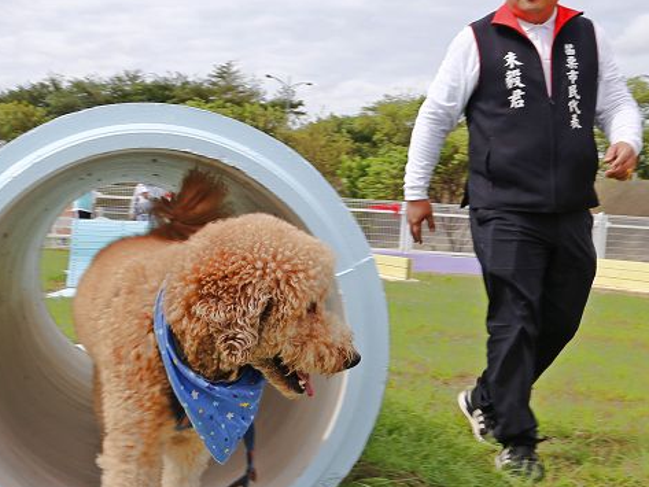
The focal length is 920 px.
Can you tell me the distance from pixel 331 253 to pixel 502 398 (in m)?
1.61

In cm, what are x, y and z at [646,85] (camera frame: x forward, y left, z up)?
(5099, -1636, 795)

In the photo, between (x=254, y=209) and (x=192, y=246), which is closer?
(x=192, y=246)

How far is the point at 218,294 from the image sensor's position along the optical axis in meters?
2.38

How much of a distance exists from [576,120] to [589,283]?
26.9 inches

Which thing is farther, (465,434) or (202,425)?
(465,434)

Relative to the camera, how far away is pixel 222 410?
96.4 inches

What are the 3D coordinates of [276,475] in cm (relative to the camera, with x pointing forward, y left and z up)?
(346, 18, -88)

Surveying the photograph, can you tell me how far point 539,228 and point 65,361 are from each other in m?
3.24

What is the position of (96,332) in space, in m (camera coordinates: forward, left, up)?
(3.01, 0.76, -0.30)

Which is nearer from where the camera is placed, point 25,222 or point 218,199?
point 218,199

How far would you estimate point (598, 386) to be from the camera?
6545mm

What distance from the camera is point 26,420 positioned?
4208 millimetres

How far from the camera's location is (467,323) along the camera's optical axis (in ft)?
33.5

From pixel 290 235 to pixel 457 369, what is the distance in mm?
4496

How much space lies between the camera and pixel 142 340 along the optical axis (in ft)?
8.39

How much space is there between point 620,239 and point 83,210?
12.9m

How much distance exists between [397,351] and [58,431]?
3690 mm

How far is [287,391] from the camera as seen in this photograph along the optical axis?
262 cm

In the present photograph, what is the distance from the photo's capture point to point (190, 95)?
205 feet

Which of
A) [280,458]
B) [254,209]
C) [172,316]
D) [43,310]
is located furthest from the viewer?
[43,310]

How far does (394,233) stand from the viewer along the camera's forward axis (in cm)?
2380

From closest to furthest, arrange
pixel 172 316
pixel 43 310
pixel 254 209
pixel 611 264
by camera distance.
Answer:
pixel 172 316
pixel 254 209
pixel 43 310
pixel 611 264
